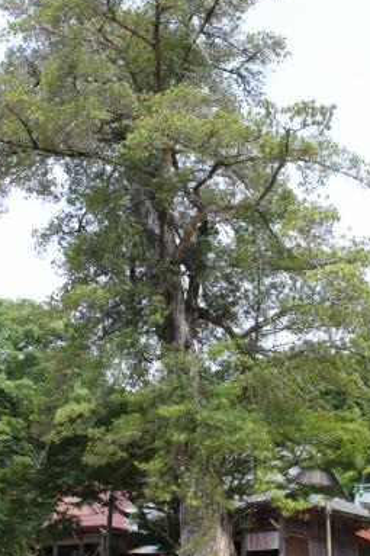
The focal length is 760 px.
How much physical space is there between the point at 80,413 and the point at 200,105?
18.4ft

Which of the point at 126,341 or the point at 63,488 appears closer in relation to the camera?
the point at 126,341

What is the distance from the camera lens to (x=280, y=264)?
13.3m

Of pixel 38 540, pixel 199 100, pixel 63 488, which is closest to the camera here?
pixel 199 100

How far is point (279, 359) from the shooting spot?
1322 cm

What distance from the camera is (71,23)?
1454 centimetres

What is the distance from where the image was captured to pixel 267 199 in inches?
548

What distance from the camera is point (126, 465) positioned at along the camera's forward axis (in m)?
18.1

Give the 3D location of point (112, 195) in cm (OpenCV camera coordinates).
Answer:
(-139, -159, 1468)

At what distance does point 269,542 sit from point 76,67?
17543 millimetres

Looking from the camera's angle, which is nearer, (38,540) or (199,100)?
(199,100)

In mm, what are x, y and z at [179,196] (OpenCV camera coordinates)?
(-112, -1545, 14581)

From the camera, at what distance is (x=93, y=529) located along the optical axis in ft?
98.3

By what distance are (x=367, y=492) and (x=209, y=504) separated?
22.8 metres

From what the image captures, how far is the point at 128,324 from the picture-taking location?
14413mm

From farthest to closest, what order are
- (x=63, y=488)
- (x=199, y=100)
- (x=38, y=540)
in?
(x=38, y=540) → (x=63, y=488) → (x=199, y=100)

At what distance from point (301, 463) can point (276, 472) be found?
63.0 inches

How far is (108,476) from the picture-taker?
18.5m

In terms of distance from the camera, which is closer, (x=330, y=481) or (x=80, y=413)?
(x=80, y=413)

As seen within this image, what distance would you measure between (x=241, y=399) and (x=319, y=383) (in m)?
1.95

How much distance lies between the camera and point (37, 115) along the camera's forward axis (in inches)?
519

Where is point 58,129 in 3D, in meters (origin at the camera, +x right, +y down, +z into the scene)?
(-2.23, -2.61, 13.52)

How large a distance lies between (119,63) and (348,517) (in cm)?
1808
